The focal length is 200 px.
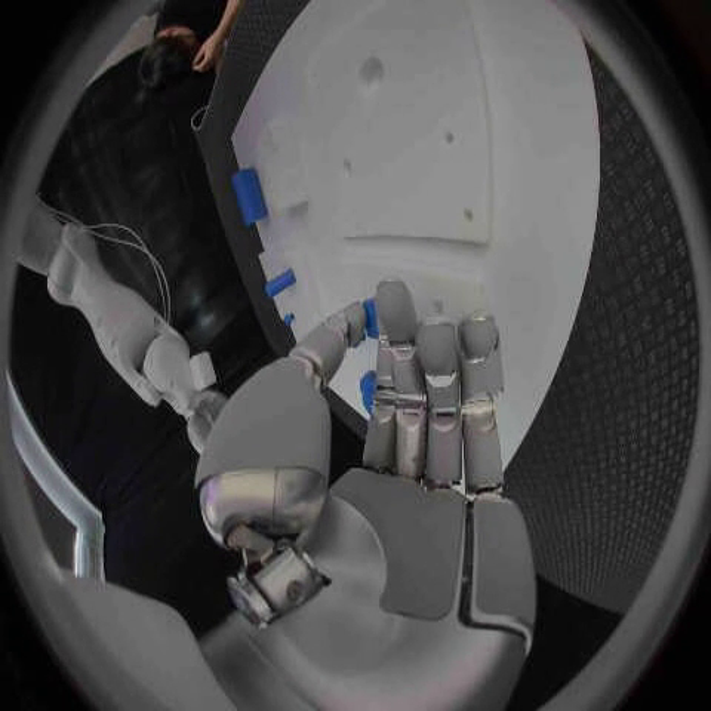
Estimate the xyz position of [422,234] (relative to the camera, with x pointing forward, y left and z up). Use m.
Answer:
(0.103, -0.036, 0.054)

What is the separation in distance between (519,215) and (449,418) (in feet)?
0.273

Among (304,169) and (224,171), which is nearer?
(304,169)

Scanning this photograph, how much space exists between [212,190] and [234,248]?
17.6cm

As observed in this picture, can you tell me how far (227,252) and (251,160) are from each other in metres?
0.486

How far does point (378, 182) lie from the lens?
0.345 feet

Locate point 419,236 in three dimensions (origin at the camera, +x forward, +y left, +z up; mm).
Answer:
(104, -34, 54)

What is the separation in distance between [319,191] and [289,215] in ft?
0.220

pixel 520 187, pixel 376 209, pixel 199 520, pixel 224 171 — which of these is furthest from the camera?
pixel 199 520

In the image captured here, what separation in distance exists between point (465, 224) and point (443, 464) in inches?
3.63

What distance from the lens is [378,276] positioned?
14.5 centimetres

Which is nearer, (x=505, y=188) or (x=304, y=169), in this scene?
(x=505, y=188)

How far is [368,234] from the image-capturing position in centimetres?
13.1

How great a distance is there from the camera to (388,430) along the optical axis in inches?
4.29

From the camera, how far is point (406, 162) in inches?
3.43

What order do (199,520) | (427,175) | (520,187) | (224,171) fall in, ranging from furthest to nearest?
1. (199,520)
2. (224,171)
3. (427,175)
4. (520,187)

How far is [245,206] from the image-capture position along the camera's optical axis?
0.689 feet

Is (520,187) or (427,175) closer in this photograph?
(520,187)

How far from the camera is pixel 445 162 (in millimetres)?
75

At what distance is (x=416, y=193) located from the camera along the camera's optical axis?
0.304 feet

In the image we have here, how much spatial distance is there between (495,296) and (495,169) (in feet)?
0.173

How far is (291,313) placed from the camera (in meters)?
0.309

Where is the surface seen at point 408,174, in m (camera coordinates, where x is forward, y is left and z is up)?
(0.090, -0.026, 0.078)
